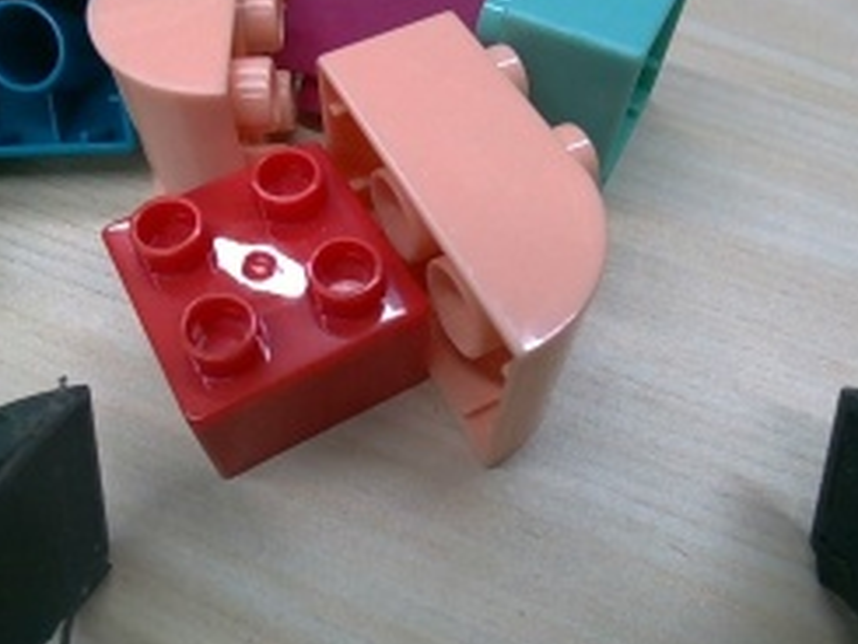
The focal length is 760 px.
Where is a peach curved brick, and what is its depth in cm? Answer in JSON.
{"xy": [474, 180], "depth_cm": 8.4}
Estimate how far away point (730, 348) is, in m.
0.111
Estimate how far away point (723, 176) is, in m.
0.126
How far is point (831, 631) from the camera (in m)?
0.092
